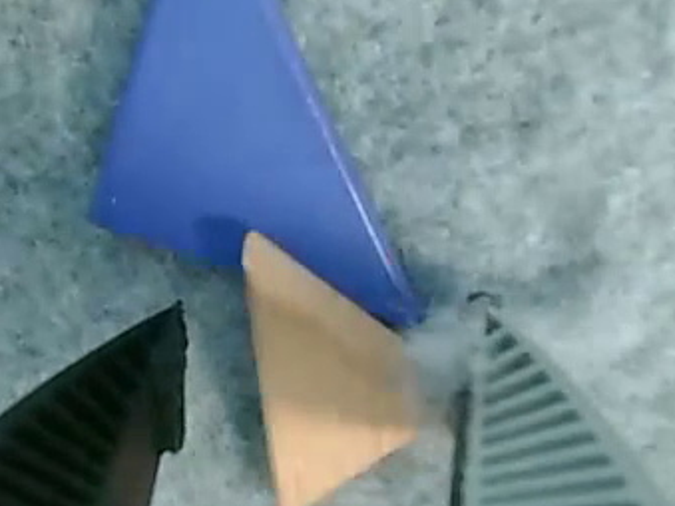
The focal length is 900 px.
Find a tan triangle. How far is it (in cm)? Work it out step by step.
Position in the image: (321, 391)
Opposite edges: (258, 377), (404, 356)
Span in pixels = sqrt((404 - 258)^2 + (377 - 356)^2) = 148 px
Real span: about 2.0 cm
Distance from the camera = focal length * real span / span in pixels = 900 * 2.0 / 148 = 12.2 cm
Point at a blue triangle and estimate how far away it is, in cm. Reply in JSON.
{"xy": [224, 124], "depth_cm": 11.7}
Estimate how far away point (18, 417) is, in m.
0.103
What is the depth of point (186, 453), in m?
0.137
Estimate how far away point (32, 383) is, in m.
0.136
